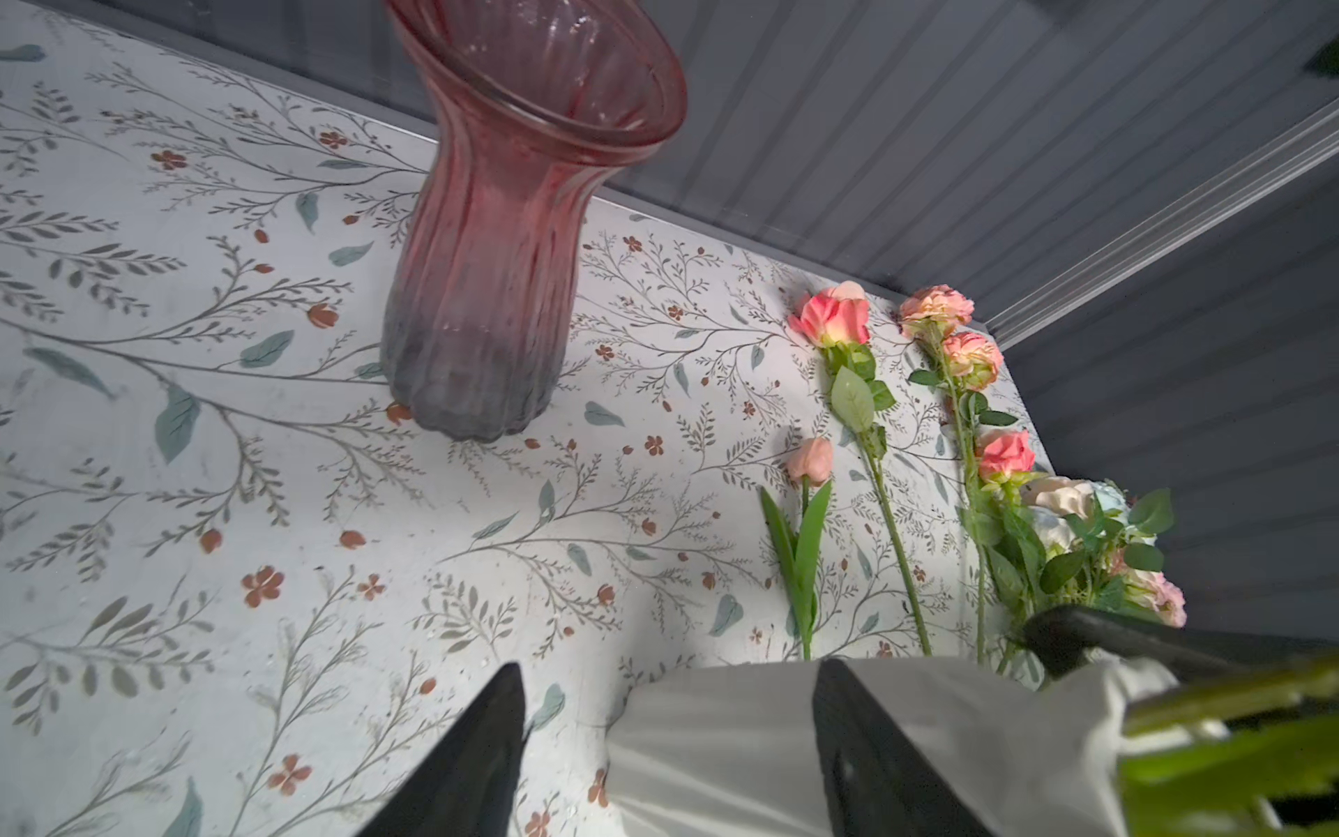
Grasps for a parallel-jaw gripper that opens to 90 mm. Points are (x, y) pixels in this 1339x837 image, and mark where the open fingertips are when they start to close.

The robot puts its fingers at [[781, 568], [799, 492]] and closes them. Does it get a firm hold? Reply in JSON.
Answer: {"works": false, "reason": "too_narrow"}

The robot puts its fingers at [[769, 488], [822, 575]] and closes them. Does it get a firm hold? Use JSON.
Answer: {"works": true}

